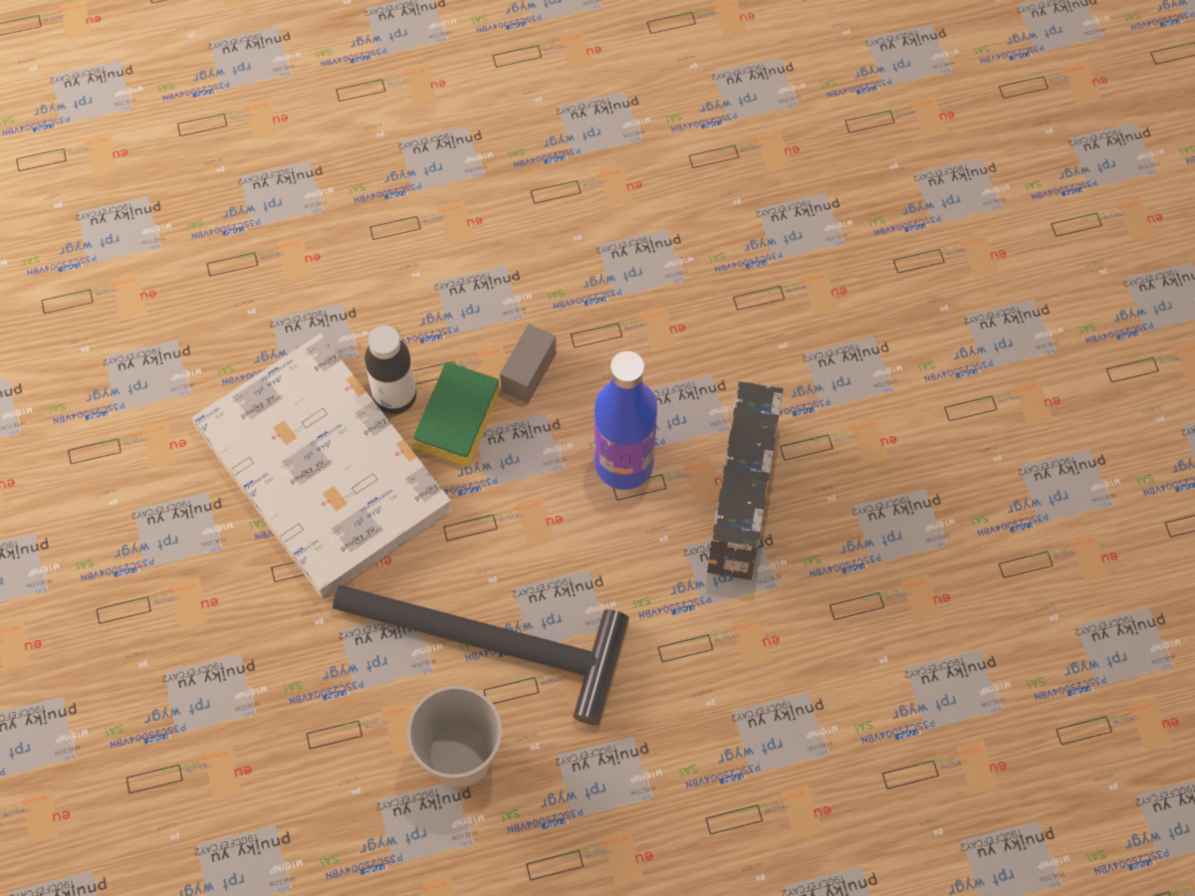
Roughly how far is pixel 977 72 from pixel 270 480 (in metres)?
0.89

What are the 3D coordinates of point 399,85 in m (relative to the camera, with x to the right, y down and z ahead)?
(-0.215, -0.395, 2.412)

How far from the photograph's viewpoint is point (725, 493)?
2128mm

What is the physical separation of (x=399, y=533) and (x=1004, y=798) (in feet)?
2.09

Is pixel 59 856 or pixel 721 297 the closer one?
pixel 59 856

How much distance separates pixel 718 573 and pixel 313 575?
39.8 centimetres

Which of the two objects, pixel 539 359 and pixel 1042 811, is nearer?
pixel 1042 811

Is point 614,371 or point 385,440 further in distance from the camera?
point 385,440

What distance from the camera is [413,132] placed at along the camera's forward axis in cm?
238.9

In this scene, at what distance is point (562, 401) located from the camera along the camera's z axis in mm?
2266

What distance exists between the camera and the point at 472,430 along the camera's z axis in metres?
2.22

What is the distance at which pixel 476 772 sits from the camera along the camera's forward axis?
2030 mm

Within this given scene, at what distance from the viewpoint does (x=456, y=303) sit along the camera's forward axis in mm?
2310

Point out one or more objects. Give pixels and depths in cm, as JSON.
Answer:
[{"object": "hammer", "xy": [507, 642], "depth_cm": 214.0}, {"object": "box", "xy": [745, 481], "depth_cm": 213.2}]

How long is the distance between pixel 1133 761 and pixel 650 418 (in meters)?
0.57

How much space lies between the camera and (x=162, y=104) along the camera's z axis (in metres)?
2.40

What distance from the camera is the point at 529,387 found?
2.24 m

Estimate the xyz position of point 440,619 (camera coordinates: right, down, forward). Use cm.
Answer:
(-15.2, 16.7, 214.8)
